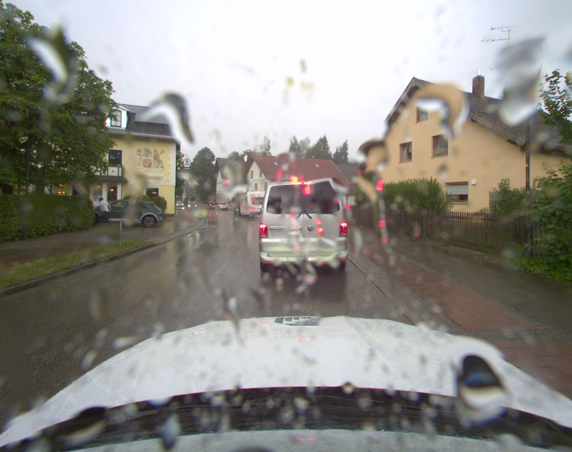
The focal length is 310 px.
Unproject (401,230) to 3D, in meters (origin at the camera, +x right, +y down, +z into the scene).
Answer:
(4.63, 0.14, 12.16)

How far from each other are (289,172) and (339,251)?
43552mm

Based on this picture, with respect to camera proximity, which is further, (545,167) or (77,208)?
(77,208)

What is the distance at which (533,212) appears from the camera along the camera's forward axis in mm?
5517

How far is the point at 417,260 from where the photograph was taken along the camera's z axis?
7.33 meters

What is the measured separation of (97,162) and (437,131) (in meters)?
16.9

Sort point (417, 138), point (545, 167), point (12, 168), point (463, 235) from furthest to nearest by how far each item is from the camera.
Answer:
point (417, 138)
point (12, 168)
point (463, 235)
point (545, 167)

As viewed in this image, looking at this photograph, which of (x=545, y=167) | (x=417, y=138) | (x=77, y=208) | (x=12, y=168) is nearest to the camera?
(x=545, y=167)

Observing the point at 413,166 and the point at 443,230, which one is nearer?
the point at 443,230

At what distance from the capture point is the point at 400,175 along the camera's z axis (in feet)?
62.7

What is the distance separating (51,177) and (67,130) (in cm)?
187

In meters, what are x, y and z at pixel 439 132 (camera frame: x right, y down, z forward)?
(8.50, -5.09, 16.29)

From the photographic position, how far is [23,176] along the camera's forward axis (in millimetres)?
12008

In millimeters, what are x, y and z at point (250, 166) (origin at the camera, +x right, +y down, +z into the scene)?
(-6137, -10371, 53149)

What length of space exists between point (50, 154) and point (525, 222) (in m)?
15.4

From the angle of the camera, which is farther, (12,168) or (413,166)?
(413,166)

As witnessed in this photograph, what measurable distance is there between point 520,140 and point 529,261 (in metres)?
8.83

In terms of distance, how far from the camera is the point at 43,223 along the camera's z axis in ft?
40.2

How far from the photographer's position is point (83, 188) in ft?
79.2

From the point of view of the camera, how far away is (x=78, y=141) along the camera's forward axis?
38.3 ft

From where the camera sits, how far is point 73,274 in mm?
7401

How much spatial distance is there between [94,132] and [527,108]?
1498 centimetres

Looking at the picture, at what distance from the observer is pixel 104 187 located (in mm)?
23516
